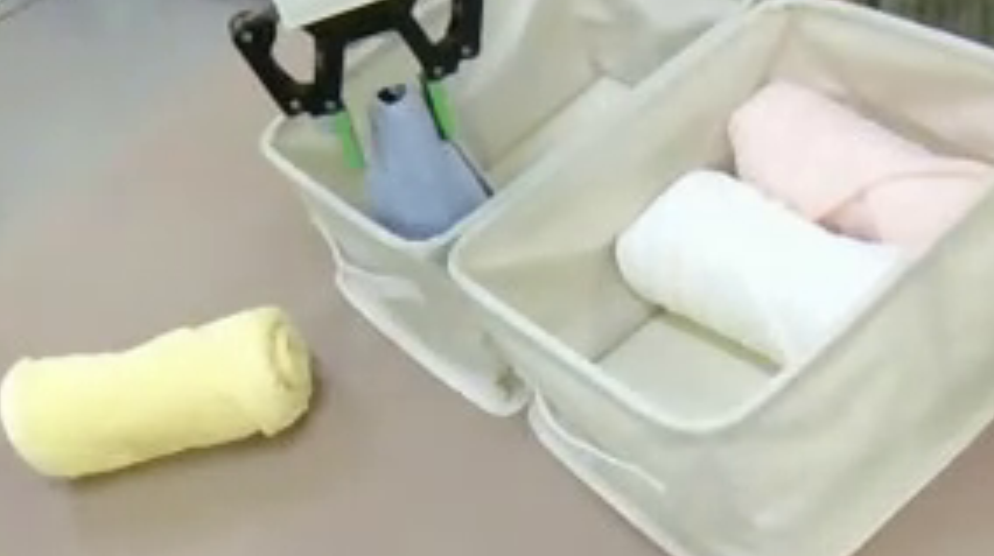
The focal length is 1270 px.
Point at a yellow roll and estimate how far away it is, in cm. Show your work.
Pixel: (215, 382)
Edges: (145, 344), (169, 453)
Size in pixels = sqrt((169 - 145)**2 + (453 - 344)**2) = 112 px
Physical size ~ 7.5 cm
Depth = focal length * physical size / size in pixels = 1270 * 7.5 / 112 = 85.0 cm
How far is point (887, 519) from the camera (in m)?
0.620
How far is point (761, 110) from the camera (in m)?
0.730
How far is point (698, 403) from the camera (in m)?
0.713
